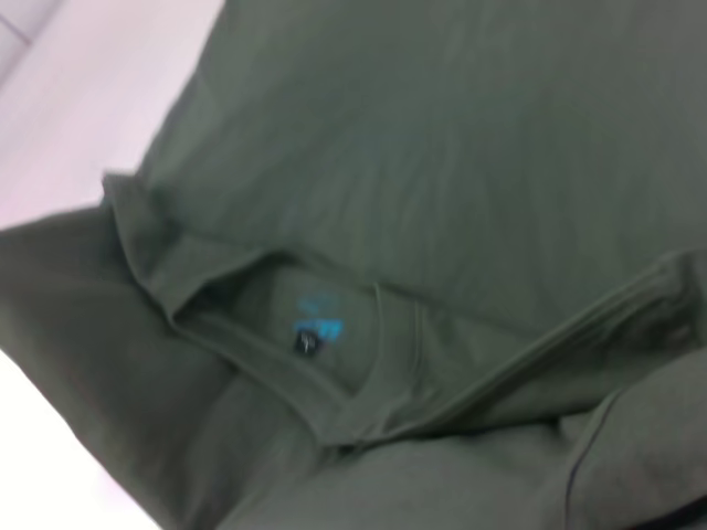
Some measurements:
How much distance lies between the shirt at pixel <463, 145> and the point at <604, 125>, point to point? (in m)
Approximately 0.082 meters.
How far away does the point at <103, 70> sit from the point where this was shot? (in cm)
Approximately 65.7 centimeters.
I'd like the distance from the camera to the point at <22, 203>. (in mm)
Approximately 627 millimeters.
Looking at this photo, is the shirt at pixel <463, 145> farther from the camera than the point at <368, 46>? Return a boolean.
False
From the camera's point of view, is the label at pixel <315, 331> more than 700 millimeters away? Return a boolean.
False
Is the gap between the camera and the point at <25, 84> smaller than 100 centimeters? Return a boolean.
True
